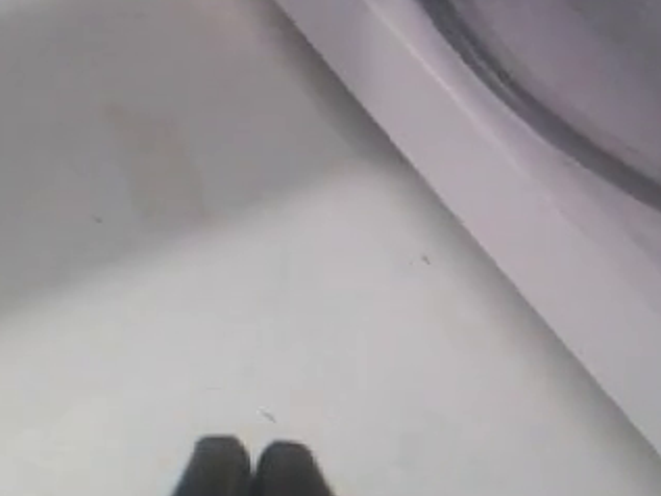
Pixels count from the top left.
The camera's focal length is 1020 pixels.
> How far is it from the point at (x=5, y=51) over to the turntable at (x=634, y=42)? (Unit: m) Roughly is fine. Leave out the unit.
0.19
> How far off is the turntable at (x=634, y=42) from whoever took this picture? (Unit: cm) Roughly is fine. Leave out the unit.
31
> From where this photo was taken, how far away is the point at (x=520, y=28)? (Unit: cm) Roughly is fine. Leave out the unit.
30
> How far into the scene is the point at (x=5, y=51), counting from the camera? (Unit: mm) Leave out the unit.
326
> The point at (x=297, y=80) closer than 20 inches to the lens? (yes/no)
Yes
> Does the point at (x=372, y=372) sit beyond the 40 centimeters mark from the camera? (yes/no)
No
